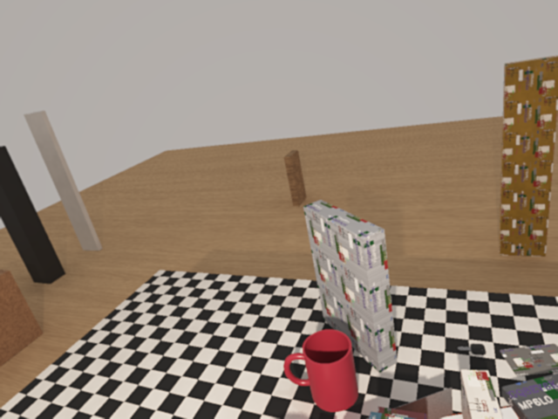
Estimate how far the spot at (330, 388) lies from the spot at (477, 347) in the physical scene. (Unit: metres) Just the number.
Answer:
0.264
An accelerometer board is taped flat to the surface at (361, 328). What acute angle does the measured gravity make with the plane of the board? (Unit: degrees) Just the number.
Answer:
0
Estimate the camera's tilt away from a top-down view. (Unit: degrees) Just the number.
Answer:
68
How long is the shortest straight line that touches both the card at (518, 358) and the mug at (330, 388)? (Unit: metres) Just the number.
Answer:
0.235
